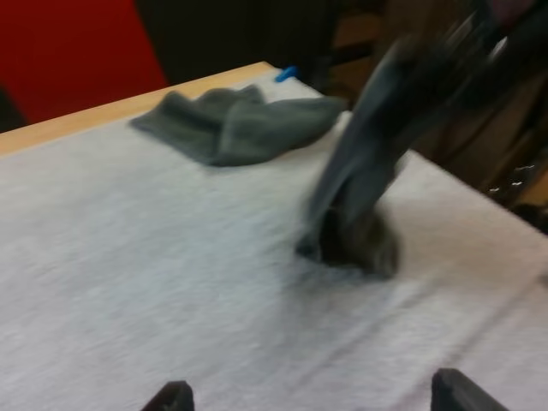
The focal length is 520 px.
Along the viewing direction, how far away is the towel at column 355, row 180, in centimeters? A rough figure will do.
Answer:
41 cm or so.
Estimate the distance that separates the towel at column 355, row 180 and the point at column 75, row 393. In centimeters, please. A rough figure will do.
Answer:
They're about 27 cm apart.
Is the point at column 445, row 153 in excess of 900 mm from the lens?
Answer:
yes
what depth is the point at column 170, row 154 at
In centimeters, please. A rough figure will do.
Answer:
65 cm, roughly.
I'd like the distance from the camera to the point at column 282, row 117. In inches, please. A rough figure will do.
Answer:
Roughly 26 in.
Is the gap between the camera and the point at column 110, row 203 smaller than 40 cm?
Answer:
no
